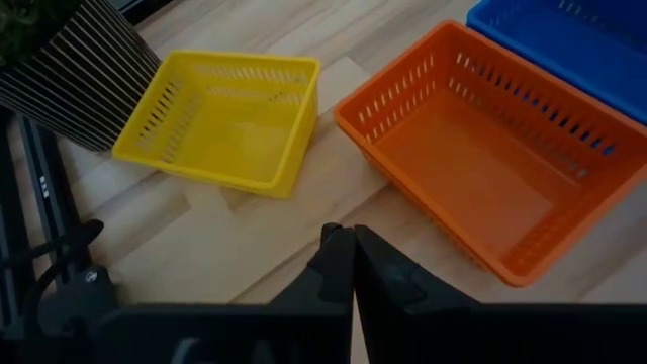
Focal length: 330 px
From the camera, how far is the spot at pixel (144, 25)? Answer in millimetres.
408 millimetres

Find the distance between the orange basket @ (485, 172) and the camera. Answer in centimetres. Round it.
25 centimetres

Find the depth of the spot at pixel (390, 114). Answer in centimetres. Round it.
26 centimetres

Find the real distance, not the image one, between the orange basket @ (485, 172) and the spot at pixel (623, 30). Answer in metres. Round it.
0.16 metres

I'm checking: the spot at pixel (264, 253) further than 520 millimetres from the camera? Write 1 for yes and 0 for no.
0

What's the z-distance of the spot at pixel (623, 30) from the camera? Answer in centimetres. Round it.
25 centimetres

